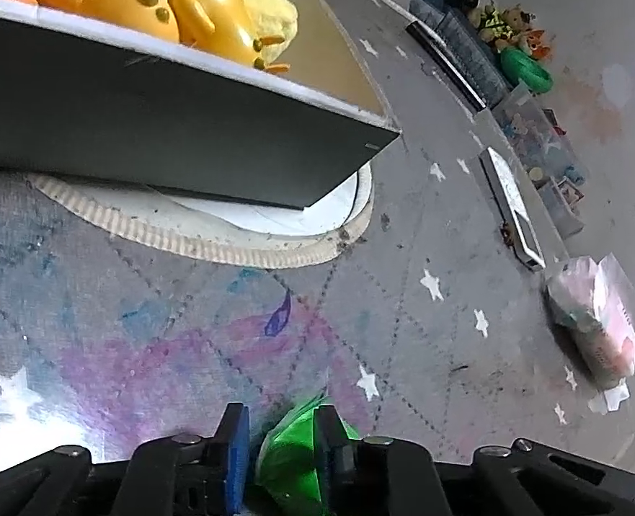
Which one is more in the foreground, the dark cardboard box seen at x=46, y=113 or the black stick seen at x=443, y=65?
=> dark cardboard box
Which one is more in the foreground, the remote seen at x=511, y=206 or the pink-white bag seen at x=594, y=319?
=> pink-white bag
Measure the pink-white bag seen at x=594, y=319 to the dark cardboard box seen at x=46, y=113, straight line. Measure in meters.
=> 0.48
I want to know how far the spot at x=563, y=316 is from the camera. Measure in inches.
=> 20
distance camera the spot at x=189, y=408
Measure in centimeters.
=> 18
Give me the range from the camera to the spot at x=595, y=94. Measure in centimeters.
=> 208
